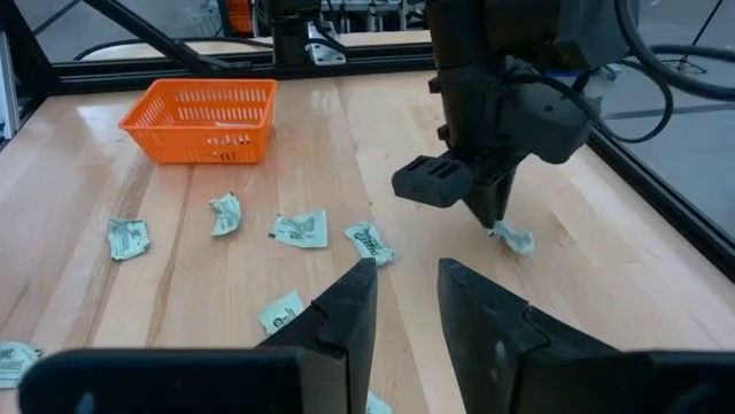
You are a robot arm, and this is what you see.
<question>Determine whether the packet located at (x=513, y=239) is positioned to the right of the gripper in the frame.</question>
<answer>Yes.</answer>
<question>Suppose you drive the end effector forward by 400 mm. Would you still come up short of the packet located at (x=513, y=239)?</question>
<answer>No.</answer>
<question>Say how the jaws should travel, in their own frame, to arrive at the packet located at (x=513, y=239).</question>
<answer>Right 125 mm / down 94 mm / forward 227 mm.</answer>
